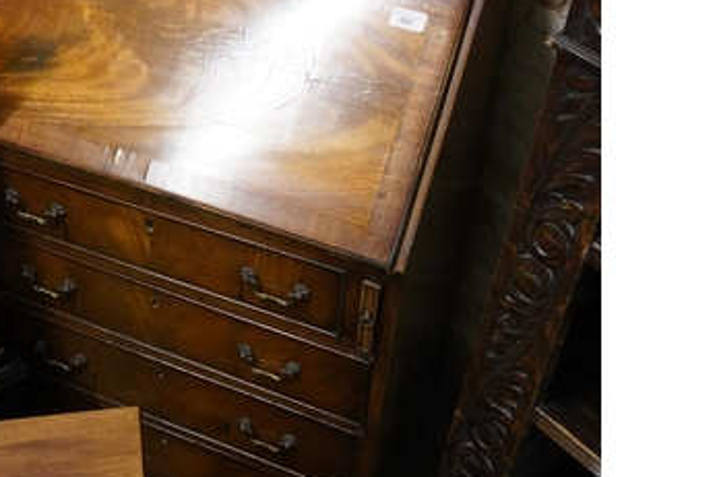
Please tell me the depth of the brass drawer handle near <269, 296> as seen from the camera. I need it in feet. 7.3 feet or so.
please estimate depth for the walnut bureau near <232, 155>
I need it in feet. Around 7.1 feet.
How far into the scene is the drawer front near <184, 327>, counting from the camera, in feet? Looks like 7.7 feet.
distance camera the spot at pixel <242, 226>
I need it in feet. It's about 7.1 feet away.
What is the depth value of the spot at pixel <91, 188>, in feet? Depth: 7.4 feet.
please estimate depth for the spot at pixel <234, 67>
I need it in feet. I'd say 7.2 feet.
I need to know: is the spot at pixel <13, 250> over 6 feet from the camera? Yes
